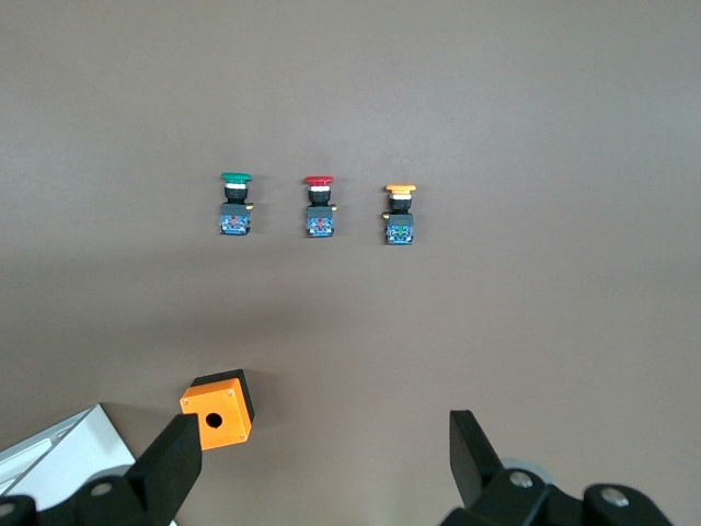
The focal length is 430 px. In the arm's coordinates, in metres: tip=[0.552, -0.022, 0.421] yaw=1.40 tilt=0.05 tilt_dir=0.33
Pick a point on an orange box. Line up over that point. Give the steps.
Orange box: at (220, 399)
Going straight down, the gripper lands at: (334, 258)
Error right in the picture ≈ -0.149 m
Error up in the picture ≈ -0.173 m
Picture right, in the arm's axes = (cos(yaw), sin(yaw)) = (cos(1.40), sin(1.40)) = (0.170, 0.985)
Picture up, in the arm's axes = (-sin(yaw), cos(yaw)) = (-0.985, 0.170)
Move = error right × picture right + error up × picture up = -0.149 × (0.170, 0.985) + (-0.173) × (-0.985, 0.170) = (0.145, -0.176) m
Goal = tip + move = (0.552, -0.022) + (0.145, -0.176) = (0.697, -0.198) m
Length of the move = √(0.145² + (-0.176)²) = 0.228 m
Already lined up (within 0.02 m)? 0.228 ≥ 0.02, so no
